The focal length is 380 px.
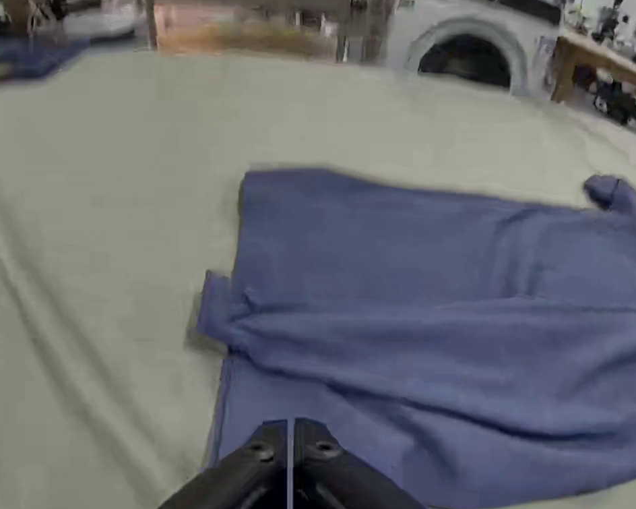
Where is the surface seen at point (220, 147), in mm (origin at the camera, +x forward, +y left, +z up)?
(402, 106, 118)

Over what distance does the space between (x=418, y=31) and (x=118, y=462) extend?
127.1 cm

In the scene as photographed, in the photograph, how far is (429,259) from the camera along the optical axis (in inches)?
12.16

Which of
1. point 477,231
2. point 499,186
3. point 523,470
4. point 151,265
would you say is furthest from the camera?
point 499,186

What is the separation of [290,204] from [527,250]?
0.225 metres

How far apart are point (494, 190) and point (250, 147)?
0.287 m

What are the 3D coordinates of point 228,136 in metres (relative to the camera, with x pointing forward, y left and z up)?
(0.424, 0.103, 0.138)

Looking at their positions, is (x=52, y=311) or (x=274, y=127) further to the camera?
(x=274, y=127)

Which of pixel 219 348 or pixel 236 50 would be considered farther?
pixel 236 50

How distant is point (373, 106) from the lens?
22.27 inches

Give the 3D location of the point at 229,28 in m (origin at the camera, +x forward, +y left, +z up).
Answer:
(1.504, 0.381, 1.019)

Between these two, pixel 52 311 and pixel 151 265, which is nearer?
pixel 52 311

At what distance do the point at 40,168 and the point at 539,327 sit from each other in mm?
486

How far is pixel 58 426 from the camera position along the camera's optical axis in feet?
0.537

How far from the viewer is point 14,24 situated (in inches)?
83.56

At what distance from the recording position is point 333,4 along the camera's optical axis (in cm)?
115.3

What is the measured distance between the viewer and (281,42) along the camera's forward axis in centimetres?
136.1

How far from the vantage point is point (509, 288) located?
0.292 m

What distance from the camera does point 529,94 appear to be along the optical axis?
3.874 ft

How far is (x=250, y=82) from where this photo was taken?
0.586 meters

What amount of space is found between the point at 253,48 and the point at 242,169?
3.725ft

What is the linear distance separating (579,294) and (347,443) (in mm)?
253

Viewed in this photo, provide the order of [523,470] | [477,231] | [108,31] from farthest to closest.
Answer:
[108,31]
[477,231]
[523,470]
